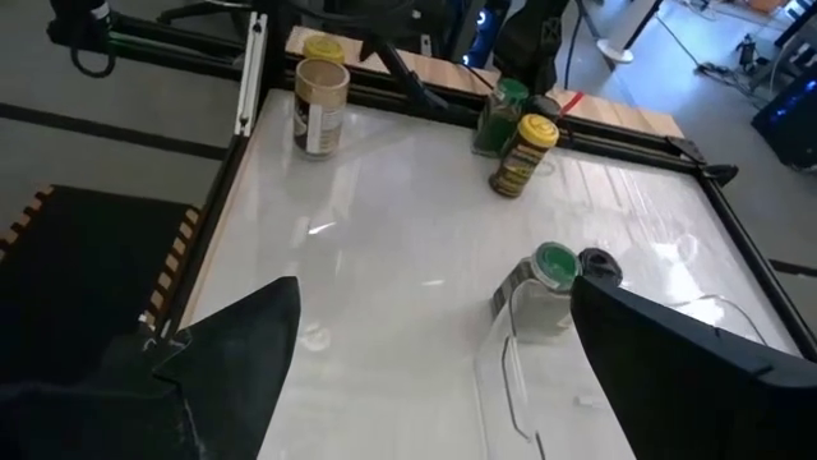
Measured in 3D, the distance from the tan-lidded jar at column 322, row 76 to the yellow-lidded jar at column 534, row 138 is 0.253 meters.
The span of the tan-lidded jar at column 322, row 76 from edge to edge is 0.055 meters.
To fit around the yellow-lidded jar at column 534, row 138, the fingers should spread 0.046 meters.
The physical length of the tan-lidded jar at column 322, row 76 comes to roughly 0.117 meters.
The photo places the spice jar at column 501, row 114 at a depth of 0.561 meters.
The estimate for the length of the yellow-lidded jar at column 534, row 138 is 0.112 meters.
